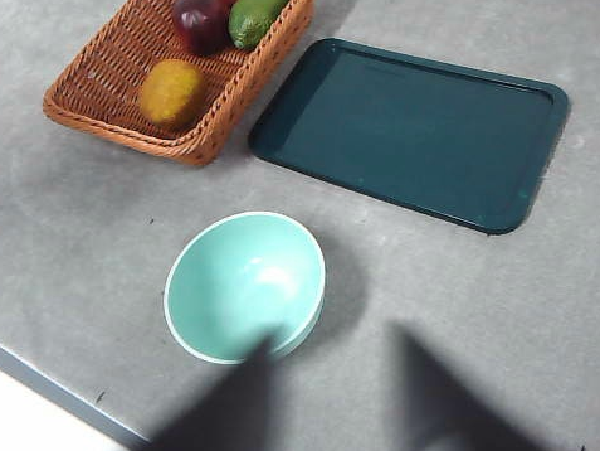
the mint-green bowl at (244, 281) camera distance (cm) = 46
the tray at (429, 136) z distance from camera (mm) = 514
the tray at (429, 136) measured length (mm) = 266
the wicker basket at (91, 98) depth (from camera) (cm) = 58
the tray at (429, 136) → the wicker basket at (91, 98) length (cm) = 35
